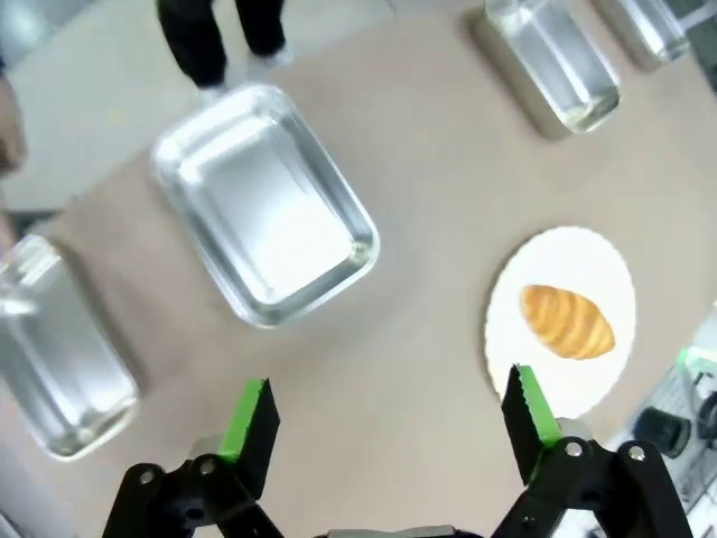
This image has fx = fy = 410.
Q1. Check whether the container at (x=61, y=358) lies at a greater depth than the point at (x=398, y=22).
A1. No.

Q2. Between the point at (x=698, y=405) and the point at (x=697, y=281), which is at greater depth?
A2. The point at (x=698, y=405).

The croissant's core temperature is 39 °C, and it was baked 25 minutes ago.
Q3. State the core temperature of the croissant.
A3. The croissant's core temperature is 39 °C.

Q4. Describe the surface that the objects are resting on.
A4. They are on a plain, light brown tabletop.

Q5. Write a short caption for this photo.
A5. Robot gripper above a croissant and metal trays

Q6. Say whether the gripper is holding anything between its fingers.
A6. No, it's empty.

